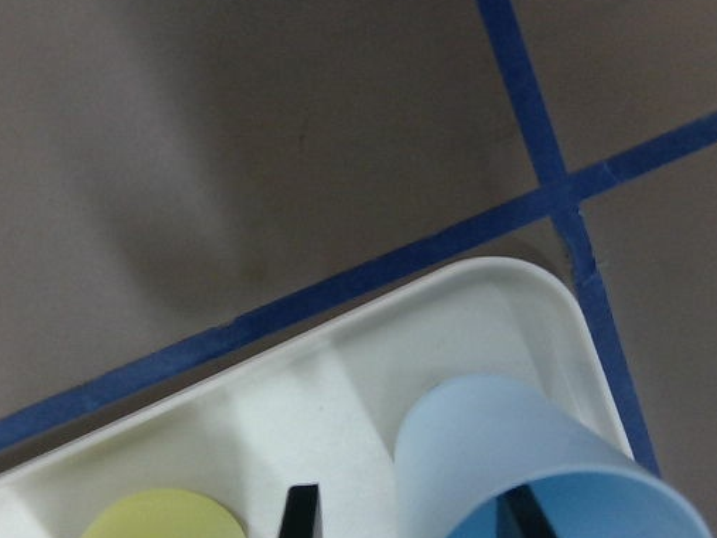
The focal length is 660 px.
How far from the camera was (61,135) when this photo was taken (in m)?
0.195

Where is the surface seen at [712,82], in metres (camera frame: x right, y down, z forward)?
(0.115, -0.061, 0.215)

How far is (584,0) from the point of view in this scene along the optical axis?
0.671 feet

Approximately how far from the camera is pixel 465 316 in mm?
220

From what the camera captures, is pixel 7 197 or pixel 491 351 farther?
pixel 491 351

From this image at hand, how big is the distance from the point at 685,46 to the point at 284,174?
13.4cm

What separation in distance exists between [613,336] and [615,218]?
0.138 feet

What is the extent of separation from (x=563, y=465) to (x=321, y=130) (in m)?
0.118

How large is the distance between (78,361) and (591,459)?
0.157 meters

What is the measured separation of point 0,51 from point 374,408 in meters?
0.158

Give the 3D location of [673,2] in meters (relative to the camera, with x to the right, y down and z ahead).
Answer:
(0.099, -0.084, 0.208)

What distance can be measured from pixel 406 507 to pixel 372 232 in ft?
0.278

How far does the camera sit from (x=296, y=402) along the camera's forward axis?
0.724ft

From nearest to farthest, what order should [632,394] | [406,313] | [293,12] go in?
1. [293,12]
2. [406,313]
3. [632,394]

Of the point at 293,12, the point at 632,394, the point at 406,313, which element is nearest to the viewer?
the point at 293,12

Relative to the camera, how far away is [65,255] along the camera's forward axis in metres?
0.203

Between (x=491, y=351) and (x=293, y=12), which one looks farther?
(x=491, y=351)

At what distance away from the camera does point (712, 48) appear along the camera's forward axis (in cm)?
21.3

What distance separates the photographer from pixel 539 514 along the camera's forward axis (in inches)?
5.39

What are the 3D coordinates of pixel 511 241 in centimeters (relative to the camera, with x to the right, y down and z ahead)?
(5.1, -0.9, 21.9)

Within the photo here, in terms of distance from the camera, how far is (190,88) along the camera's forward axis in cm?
19.6

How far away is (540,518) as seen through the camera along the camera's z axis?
13.6 cm
